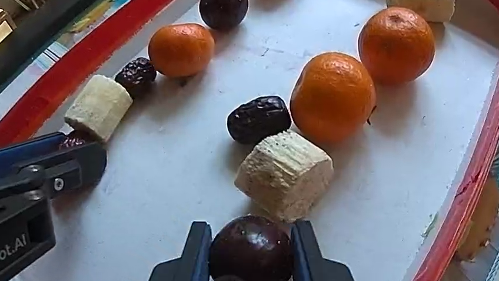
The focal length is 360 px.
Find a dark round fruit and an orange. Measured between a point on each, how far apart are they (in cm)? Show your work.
Dark round fruit: at (250, 255), depth ≈ 10.5 cm
Orange: at (332, 96), depth ≈ 13.2 cm
Gap in the image plane ≈ 5.9 cm
Depth gap = 13.2 - 10.5 = 2.7 cm
Distance = sqrt(gap in the image plane^2 + depth gap^2) = sqrt(5.9^2 + 2.7^2) = 6.5 cm
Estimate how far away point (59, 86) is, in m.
0.187
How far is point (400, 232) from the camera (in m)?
0.127
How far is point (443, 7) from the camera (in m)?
0.166
